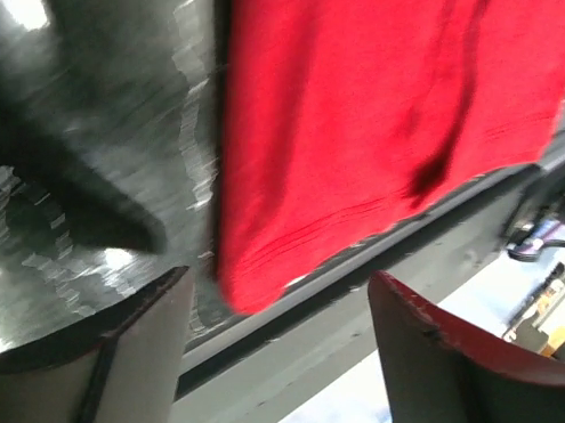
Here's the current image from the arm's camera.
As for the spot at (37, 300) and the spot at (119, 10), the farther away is the spot at (37, 300).
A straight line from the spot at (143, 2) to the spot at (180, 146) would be 0.04 meters long.
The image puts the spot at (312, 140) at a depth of 0.15 meters.
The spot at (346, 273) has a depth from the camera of 0.26 meters.
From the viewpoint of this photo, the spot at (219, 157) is 0.14 meters away.
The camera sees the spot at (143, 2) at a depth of 0.10 meters.
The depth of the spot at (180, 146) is 0.13 meters.
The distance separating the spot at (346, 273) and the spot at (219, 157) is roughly 0.15 meters.
